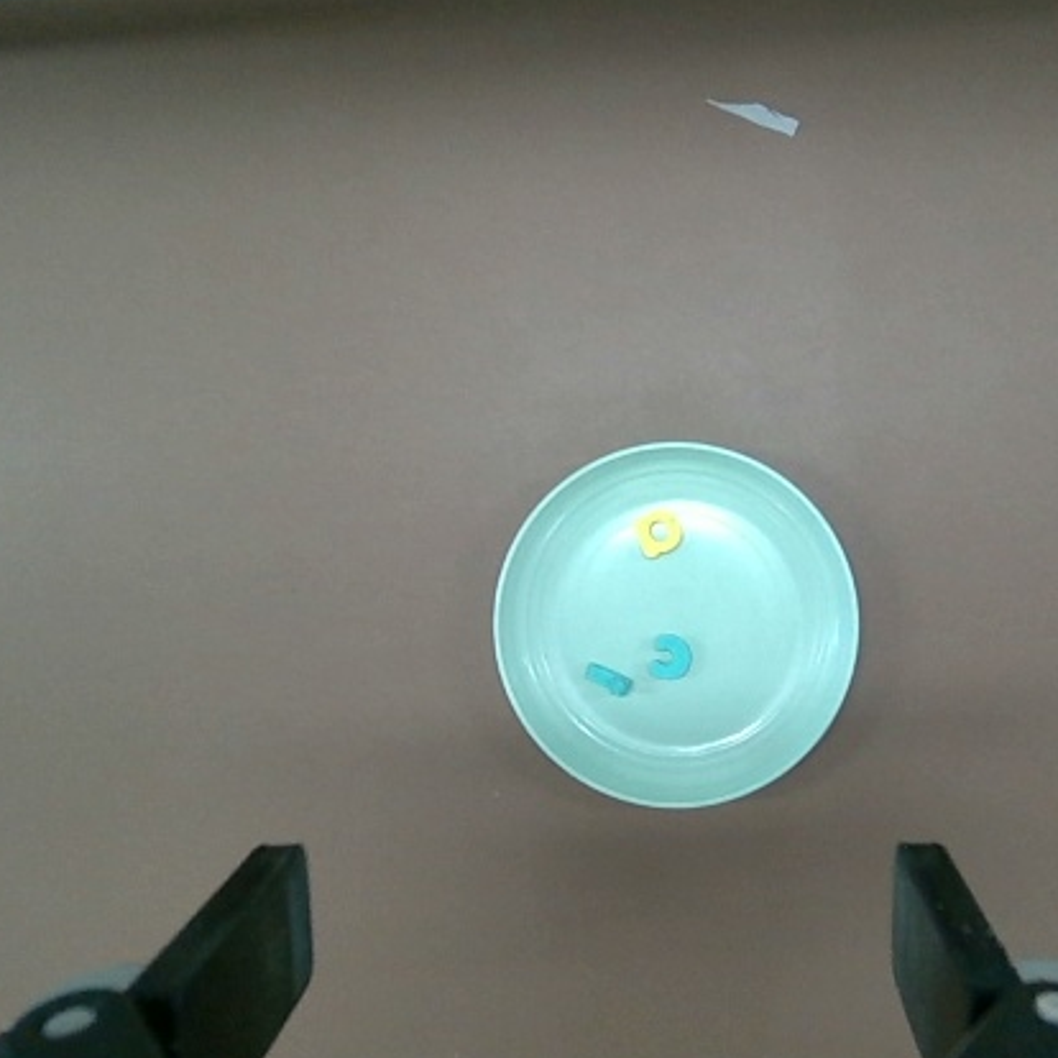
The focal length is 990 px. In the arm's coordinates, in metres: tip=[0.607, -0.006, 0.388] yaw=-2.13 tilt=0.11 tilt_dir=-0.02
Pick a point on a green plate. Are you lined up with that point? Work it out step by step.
Green plate: at (673, 596)
Where the gripper would land: (690, 605)
Gap right in the picture ≈ -0.010 m
Gap up in the picture ≈ 0.004 m
Picture right, in the arm's axes = (cos(yaw), sin(yaw)) = (cos(-2.13), sin(-2.13)) = (-0.531, -0.848)
Picture up, in the arm's axes = (-sin(yaw), cos(yaw)) = (0.848, -0.531)
Move = gap right × picture right + gap up × picture up = -0.010 × (-0.531, -0.848) + 0.004 × (0.848, -0.531) = (0.009, 0.006) m
New position = tip + move = (0.607, -0.006) + (0.009, 0.006) = (0.616, 0.000) m
Distance to move = √(0.009² + 0.006²) = 0.011 m
Lined up (within 0.02 m)? 0.011 < 0.02, so yes
